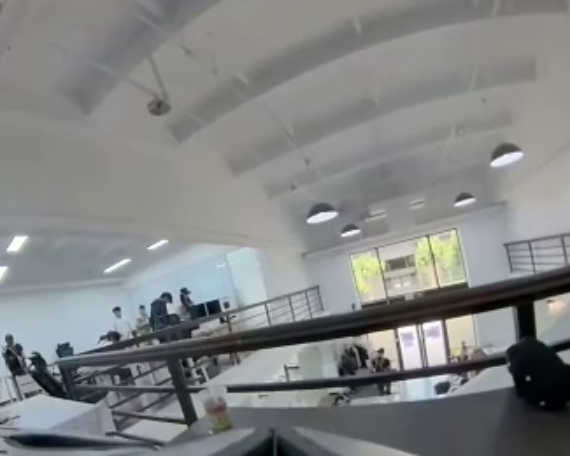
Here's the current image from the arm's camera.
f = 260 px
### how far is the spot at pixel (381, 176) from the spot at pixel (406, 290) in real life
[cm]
280 cm

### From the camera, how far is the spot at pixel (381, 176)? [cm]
613 cm

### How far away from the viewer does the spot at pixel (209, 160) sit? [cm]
475 cm

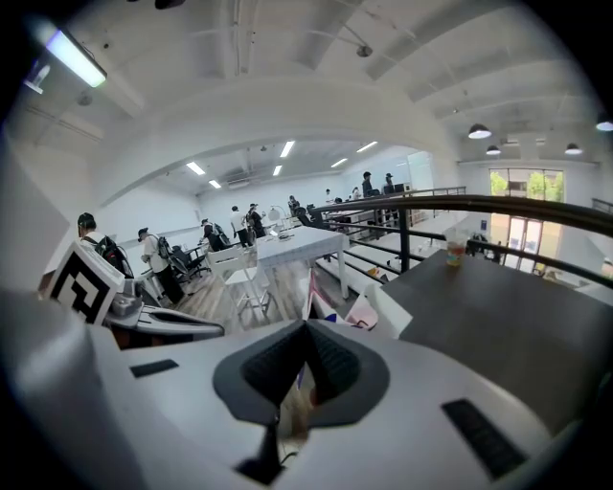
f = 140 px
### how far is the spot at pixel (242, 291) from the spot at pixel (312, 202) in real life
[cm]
471 cm

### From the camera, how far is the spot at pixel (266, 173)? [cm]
545 cm

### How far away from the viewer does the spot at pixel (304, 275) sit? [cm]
233 cm

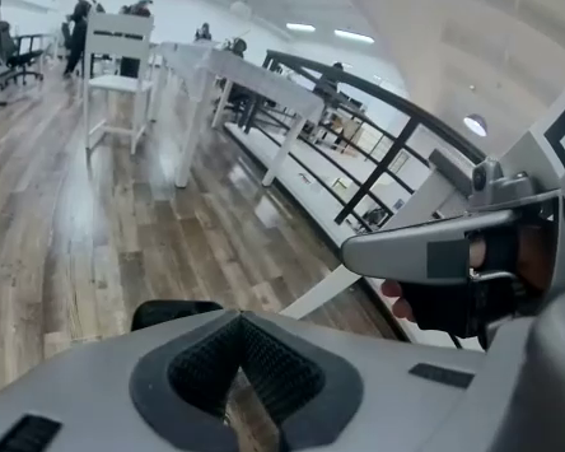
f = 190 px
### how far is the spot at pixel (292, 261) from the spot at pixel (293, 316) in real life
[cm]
48 cm

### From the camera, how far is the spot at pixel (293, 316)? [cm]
58 cm

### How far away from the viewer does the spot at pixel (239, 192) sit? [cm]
126 cm

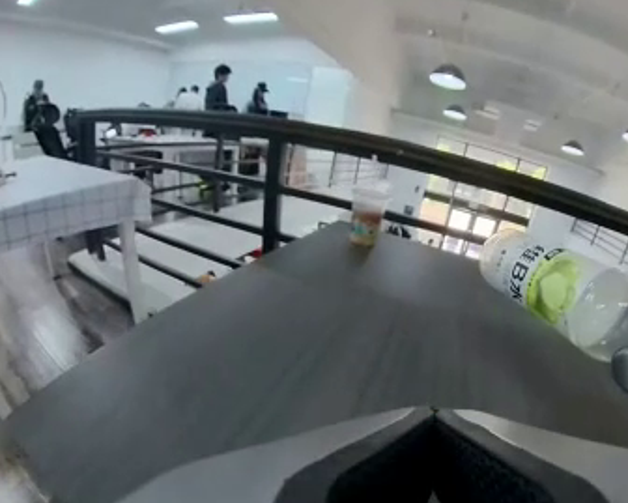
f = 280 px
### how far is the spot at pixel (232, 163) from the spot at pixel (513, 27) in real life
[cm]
452 cm

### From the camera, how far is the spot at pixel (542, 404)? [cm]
22 cm

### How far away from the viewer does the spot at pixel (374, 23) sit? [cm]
404 cm

